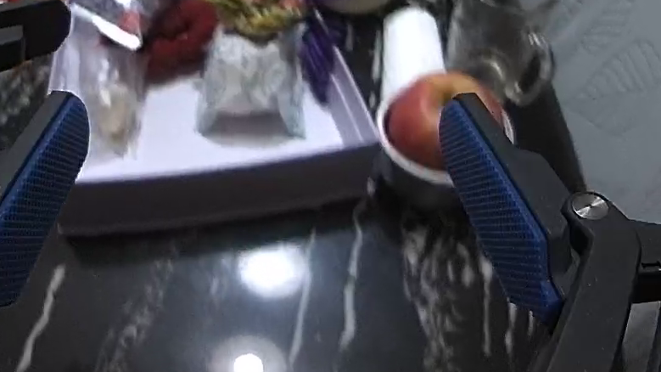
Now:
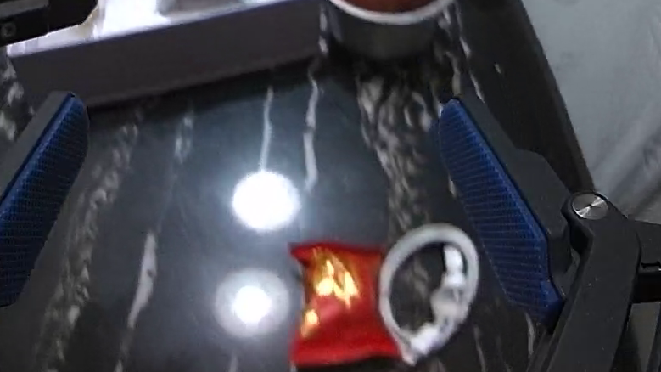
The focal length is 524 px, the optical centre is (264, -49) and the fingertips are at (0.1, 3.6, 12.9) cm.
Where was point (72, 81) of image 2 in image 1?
[107, 205]
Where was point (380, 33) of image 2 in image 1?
[434, 190]
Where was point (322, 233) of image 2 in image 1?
out of view
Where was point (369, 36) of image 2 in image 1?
[421, 189]
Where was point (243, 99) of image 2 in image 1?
[284, 241]
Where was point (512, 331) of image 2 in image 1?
out of view
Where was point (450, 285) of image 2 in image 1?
out of view
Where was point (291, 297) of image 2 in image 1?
out of view
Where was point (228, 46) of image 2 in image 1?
[273, 182]
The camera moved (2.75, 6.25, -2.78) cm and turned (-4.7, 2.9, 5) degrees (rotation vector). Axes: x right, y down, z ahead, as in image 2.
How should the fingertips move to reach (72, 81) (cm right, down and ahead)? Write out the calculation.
Match in image 1: (107, 205)
Lens distortion: too large to triangulate
Depth by eye ≈ 33.5 cm
Right of the camera ≈ -13.2 cm
Down from the camera ≈ 8.9 cm
Offset = (right, down, depth) − fingertips = (-13.2, 8.9, 33.5) − (0.1, 3.6, 12.9) = (-13.3, 5.3, 20.6) cm
If I closed now, would that point be between the fingertips? no
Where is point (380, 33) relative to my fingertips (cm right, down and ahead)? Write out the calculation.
Match in image 1: (434, 190)
Lens distortion: too large to triangulate
Depth by eye ≈ 34.6 cm
Right of the camera ≈ 7.9 cm
Down from the camera ≈ 5.5 cm
Offset = (right, down, depth) − fingertips = (7.9, 5.5, 34.6) − (0.1, 3.6, 12.9) = (7.8, 1.9, 21.7) cm
If I closed now, would that point be between the fingertips? no
